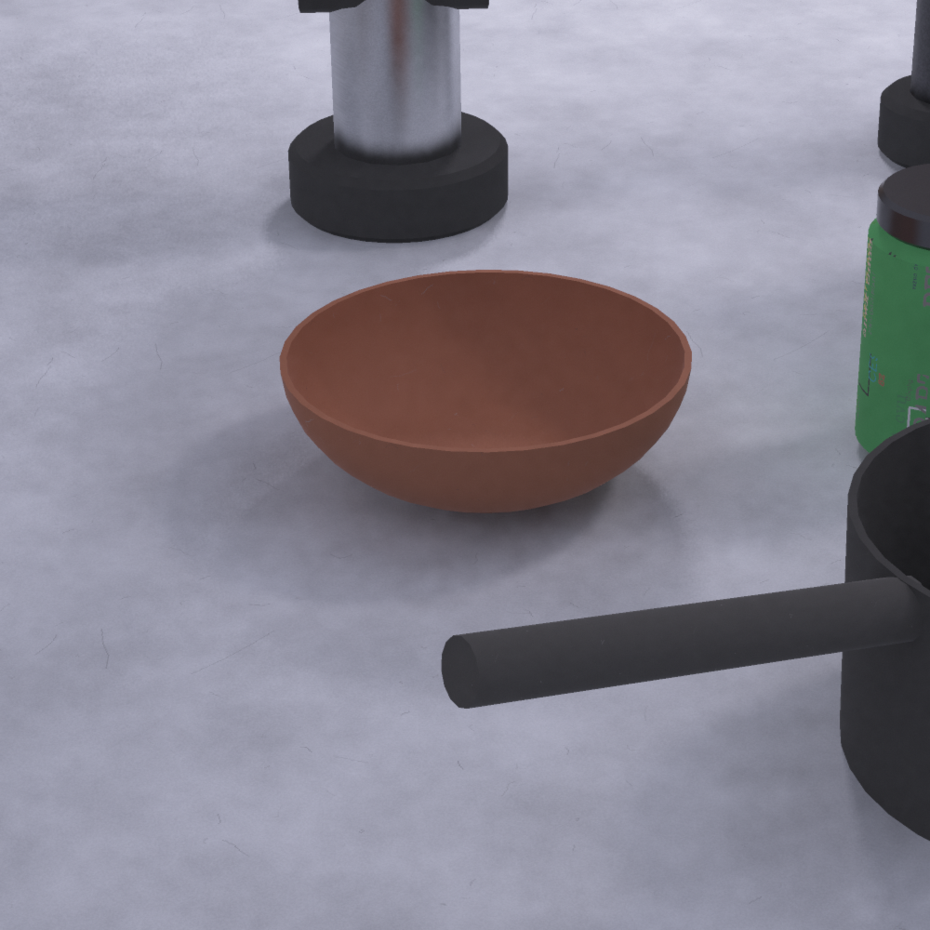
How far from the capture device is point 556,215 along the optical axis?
1331 millimetres

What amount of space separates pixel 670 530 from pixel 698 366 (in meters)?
0.15

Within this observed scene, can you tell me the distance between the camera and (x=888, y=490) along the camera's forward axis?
911 mm

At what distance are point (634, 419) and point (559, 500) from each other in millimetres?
49

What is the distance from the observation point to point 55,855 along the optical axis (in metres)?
0.85

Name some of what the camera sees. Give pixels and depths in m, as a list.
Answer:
- bowl [485,386]: 1.134 m

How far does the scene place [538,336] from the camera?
1.14m

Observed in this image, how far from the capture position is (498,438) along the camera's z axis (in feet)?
3.62

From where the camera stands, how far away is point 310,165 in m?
1.31

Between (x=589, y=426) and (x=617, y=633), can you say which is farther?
(x=589, y=426)

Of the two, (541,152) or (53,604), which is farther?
(541,152)

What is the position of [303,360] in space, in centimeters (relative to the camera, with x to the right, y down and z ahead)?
(-7.0, -4.5, 108.9)

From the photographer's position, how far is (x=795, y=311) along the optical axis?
122.3 centimetres

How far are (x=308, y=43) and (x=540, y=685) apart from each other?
0.91 m

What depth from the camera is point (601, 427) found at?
1101 millimetres

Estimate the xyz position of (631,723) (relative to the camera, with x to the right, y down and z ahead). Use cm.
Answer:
(6.1, 9.4, 91.7)

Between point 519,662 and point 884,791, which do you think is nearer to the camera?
point 519,662

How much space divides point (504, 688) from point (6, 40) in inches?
38.01
